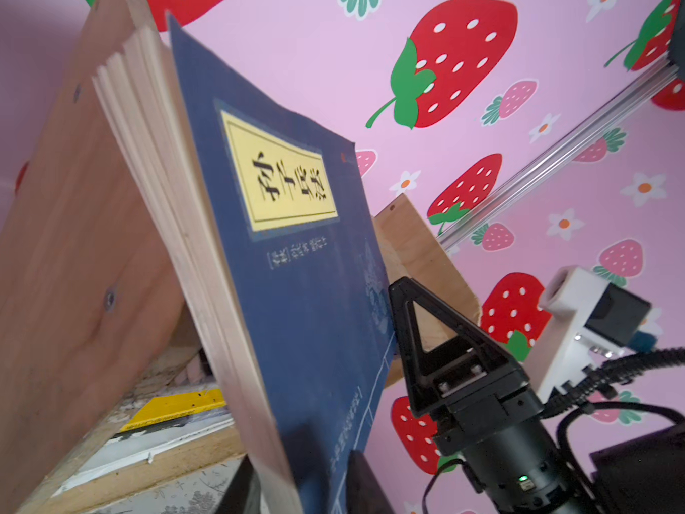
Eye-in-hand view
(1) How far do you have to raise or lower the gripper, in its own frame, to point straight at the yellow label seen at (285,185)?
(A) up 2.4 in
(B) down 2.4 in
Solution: (A)
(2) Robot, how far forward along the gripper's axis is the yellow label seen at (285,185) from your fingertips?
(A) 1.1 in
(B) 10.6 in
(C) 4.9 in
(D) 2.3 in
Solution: (D)
